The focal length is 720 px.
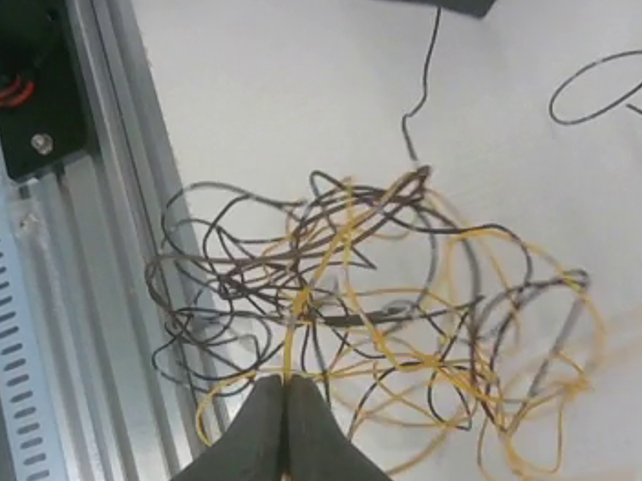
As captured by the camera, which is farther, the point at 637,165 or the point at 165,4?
the point at 165,4

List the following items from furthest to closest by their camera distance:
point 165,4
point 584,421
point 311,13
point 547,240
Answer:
1. point 165,4
2. point 311,13
3. point 547,240
4. point 584,421

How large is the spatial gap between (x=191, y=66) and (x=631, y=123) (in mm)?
272

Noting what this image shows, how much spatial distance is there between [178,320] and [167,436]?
0.237 feet

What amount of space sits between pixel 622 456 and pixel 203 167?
0.297 m

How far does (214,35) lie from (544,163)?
22.8cm

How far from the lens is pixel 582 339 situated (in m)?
0.377

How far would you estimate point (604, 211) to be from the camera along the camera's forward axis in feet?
1.277

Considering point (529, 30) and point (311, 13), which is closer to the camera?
point (529, 30)

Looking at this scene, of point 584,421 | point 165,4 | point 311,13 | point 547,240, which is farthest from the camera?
point 165,4

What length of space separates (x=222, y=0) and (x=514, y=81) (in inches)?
7.87

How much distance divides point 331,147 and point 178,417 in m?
0.190

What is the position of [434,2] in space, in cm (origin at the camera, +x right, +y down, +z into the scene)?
(4.6, -9.6, 30.4)

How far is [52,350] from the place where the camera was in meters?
0.460

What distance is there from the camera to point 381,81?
1.449ft

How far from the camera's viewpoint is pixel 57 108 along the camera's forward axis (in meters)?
0.494

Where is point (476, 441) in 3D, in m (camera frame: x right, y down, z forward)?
(0.084, 0.108, 0.379)

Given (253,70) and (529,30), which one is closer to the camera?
(529,30)

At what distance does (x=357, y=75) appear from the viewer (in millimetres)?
447

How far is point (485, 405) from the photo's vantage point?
382 millimetres

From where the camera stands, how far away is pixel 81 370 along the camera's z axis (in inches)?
17.71

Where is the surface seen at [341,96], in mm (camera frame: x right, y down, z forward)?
(11, -87, 447)

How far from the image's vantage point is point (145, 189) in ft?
1.546
